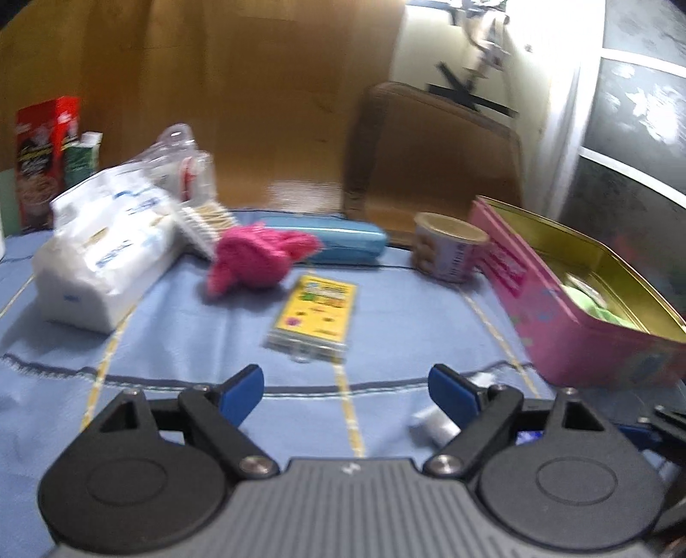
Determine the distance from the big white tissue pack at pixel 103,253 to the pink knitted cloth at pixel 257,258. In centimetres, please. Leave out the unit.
12.2
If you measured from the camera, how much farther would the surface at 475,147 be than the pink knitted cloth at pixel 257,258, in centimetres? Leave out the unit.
27.4
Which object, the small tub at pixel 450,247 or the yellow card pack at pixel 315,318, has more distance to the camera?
small tub
